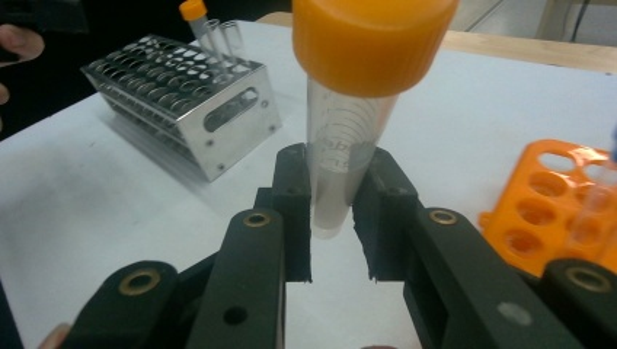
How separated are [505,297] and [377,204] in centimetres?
3.4

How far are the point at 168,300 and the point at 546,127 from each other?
325mm

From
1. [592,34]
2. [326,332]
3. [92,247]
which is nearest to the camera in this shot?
[326,332]

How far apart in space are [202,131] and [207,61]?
0.090 m

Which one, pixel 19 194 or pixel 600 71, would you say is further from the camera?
pixel 19 194

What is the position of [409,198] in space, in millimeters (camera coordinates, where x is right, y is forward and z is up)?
(25, 78, -6)

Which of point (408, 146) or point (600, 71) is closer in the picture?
point (408, 146)

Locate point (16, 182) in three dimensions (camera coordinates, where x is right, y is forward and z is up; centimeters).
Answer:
(-33.9, 36.5, -0.8)

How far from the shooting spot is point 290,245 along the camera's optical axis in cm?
7.9

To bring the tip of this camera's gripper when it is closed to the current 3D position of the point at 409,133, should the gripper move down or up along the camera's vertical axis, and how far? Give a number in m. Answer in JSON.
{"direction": "up", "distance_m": 0.049}

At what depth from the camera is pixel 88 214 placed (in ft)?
1.000

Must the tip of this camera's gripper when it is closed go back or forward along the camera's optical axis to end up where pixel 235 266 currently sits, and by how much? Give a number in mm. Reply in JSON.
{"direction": "back", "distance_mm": 53}

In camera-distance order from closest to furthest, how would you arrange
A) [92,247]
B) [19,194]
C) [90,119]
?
[92,247] < [19,194] < [90,119]

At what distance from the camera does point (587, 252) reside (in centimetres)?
14.7

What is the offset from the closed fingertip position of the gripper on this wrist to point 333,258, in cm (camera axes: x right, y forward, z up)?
(1.0, 11.2, -5.1)

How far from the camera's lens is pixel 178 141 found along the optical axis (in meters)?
0.295

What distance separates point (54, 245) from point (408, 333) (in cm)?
30.6

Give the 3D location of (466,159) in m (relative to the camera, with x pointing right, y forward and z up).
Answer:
(0.134, 0.265, 0.014)

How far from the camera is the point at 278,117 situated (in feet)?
1.113

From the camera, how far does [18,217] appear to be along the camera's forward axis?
0.320 meters

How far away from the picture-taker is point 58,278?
0.841 feet

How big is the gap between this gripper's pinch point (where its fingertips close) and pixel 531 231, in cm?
11.6

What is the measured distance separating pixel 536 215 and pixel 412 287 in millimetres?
130

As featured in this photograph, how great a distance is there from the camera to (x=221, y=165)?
307 mm

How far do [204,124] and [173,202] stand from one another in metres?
0.079

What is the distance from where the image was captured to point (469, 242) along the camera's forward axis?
0.218 ft

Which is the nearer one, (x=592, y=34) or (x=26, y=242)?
(x=26, y=242)
